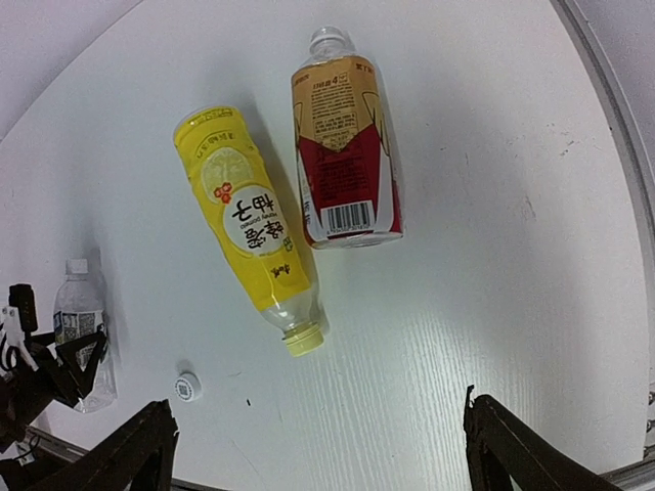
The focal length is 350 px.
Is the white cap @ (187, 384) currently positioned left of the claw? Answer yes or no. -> Yes
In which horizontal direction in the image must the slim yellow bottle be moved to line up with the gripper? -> Right
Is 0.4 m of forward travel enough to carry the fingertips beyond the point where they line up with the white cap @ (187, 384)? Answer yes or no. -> Yes
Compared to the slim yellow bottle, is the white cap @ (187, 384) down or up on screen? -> Down
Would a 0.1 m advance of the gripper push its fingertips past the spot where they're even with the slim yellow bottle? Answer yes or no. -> No
